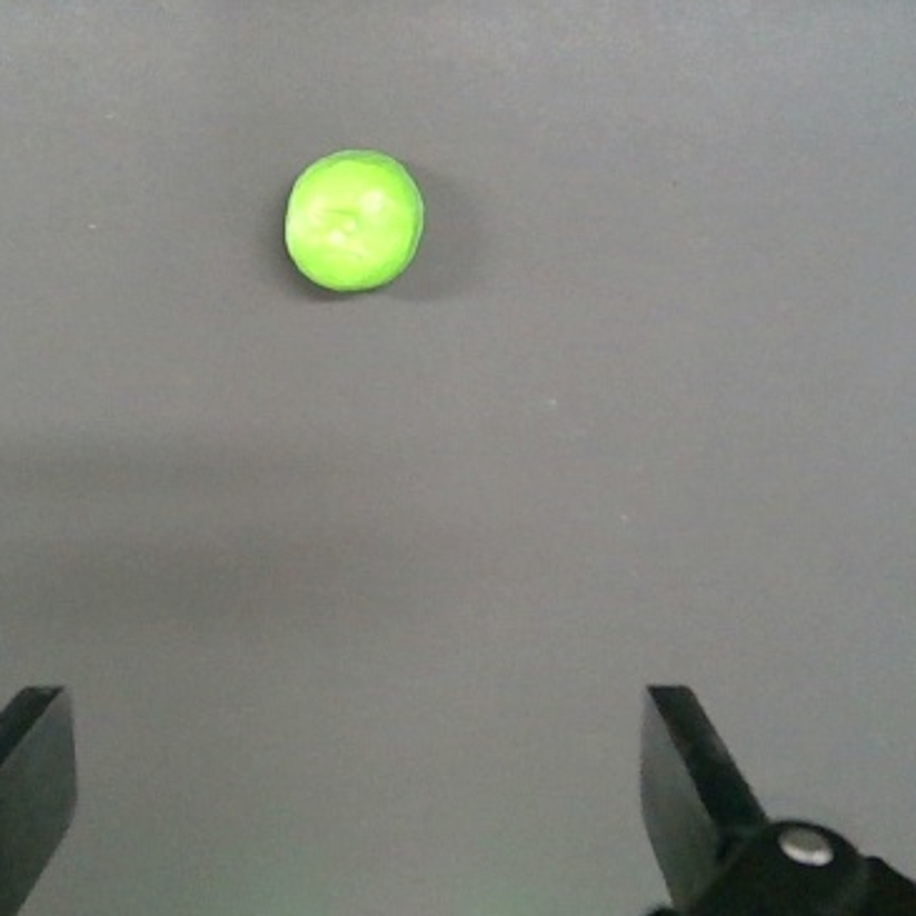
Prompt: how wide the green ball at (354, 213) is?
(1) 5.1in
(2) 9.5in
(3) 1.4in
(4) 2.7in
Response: 4

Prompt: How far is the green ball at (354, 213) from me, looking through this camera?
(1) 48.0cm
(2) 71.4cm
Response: 1

